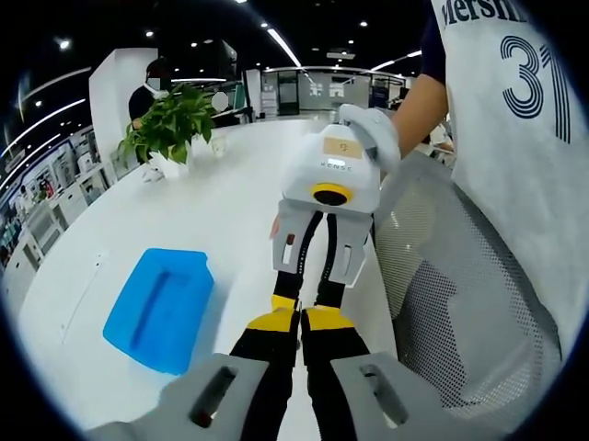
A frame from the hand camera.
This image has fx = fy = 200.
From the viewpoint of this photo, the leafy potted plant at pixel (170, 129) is 42 cm away.
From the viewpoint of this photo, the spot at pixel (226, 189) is 50 cm away.
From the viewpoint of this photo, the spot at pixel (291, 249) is 17 cm away.
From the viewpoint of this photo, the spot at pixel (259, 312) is 22 cm away.
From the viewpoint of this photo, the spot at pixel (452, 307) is 16 cm away.
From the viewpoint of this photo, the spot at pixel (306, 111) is 548 cm away.
